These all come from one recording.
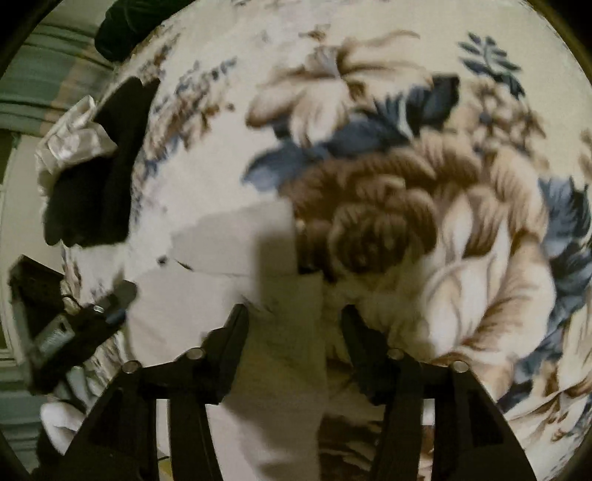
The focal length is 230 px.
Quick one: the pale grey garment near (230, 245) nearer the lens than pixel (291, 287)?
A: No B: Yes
A
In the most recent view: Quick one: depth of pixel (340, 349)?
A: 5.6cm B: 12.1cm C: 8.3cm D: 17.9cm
B
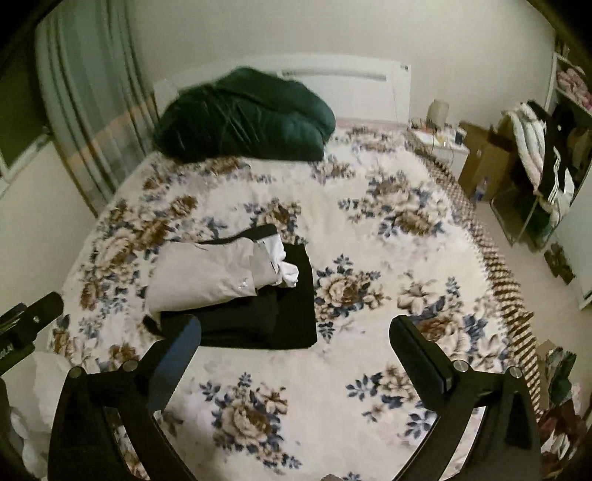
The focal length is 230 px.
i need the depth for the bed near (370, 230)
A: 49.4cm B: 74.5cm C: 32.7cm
B
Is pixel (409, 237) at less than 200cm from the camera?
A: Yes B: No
A
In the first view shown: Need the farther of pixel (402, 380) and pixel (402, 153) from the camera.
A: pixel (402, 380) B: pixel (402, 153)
B
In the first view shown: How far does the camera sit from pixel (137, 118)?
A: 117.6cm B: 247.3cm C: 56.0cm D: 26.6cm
D
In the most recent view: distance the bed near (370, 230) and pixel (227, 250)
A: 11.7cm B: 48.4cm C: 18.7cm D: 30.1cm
B
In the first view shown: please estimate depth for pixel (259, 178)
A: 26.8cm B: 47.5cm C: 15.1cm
C
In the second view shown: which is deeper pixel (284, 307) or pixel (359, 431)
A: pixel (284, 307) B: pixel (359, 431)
A
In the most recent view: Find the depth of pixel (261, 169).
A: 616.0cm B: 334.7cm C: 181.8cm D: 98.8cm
D
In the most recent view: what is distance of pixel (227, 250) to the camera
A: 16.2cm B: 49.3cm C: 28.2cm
B
